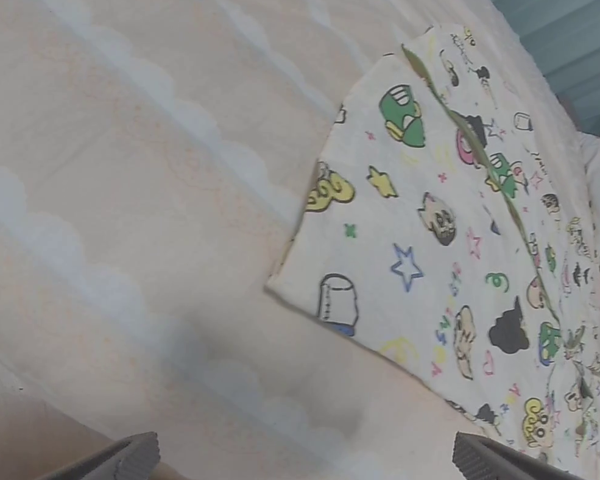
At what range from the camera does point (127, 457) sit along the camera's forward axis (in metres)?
0.07

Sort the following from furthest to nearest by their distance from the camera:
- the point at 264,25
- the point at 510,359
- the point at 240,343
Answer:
1. the point at 510,359
2. the point at 264,25
3. the point at 240,343

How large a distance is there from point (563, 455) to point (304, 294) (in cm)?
39.5

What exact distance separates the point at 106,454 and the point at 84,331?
1.87 inches

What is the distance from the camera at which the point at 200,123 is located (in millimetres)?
136

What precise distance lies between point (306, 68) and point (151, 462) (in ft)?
0.69

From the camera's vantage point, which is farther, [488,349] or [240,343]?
[488,349]

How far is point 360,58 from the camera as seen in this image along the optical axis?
22.2 cm

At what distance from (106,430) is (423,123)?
0.885 ft

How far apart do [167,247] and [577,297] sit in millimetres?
576

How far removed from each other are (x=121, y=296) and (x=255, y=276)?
53mm

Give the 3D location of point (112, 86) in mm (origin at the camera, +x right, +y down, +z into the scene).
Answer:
(-79, -67, 118)

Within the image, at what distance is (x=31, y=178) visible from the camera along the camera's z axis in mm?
94

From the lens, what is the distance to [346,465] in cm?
13.2

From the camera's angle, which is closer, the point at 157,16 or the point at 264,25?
the point at 157,16

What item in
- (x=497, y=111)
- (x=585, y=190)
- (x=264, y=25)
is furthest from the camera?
(x=585, y=190)

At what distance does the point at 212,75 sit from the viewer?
14.7cm

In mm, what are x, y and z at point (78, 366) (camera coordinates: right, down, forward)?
(-81, 43, 94)

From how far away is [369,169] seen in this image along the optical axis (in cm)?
17.6

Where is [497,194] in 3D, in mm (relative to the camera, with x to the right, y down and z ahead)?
(186, -47, 271)

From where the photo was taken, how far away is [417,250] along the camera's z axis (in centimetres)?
17.5

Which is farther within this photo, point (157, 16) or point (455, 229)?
point (455, 229)

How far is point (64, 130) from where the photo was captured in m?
0.10
